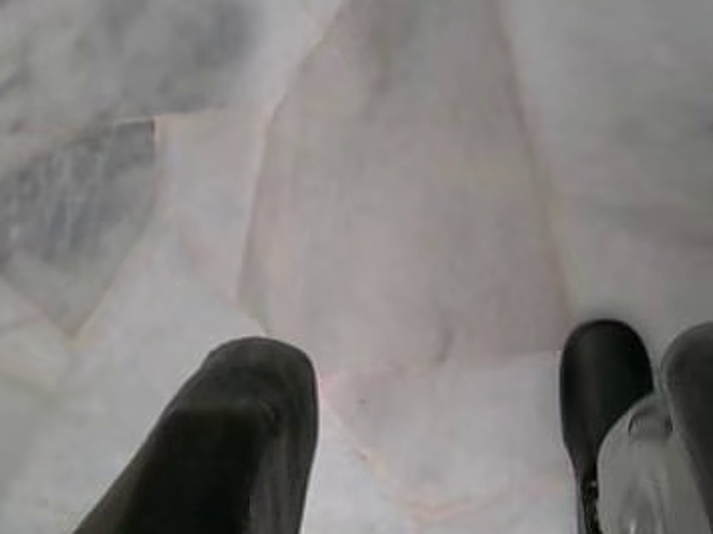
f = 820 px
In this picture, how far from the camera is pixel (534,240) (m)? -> 0.633 m
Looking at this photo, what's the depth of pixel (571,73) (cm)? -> 62.7 cm
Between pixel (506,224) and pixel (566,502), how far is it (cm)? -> 22.6 cm
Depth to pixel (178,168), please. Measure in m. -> 0.692 m
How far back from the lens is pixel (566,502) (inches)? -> 24.8 in
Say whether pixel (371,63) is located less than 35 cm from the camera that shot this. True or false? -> false
